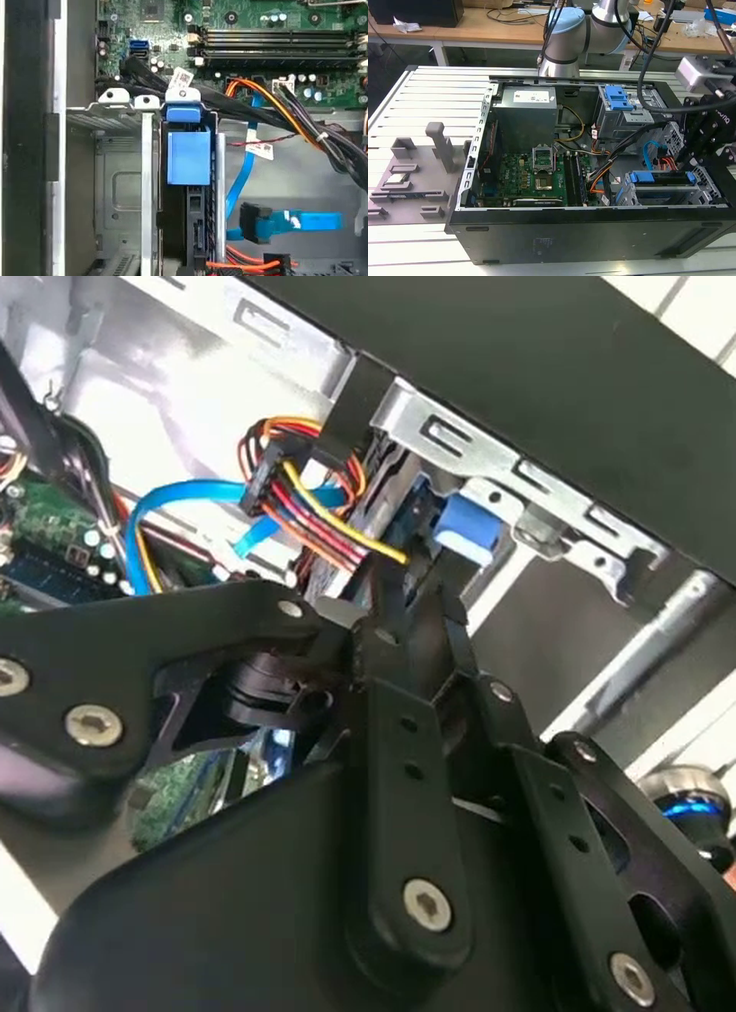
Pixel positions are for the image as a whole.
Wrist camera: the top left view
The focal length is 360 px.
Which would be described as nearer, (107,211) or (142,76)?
(142,76)

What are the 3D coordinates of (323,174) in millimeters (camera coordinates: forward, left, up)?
(337, -132, -35)

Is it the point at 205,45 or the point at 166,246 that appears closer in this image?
the point at 166,246

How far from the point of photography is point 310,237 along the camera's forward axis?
333 mm

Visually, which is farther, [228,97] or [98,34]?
[98,34]

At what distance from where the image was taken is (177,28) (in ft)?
1.067

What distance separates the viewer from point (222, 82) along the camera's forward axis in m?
0.321

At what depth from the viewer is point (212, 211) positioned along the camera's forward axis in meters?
0.187

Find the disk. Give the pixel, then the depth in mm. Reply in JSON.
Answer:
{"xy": [189, 164], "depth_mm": 178}

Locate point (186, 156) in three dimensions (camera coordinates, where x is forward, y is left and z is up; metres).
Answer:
(0.178, -0.001, -0.009)

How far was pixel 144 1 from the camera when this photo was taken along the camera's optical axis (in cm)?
32.6

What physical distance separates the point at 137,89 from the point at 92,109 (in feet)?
0.275

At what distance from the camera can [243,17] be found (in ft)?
1.071

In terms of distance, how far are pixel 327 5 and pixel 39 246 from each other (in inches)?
11.95

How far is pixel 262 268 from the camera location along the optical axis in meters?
0.187

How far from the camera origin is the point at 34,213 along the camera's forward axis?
0.161 metres

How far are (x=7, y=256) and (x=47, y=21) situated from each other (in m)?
0.109

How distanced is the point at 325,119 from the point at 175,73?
6.28 inches
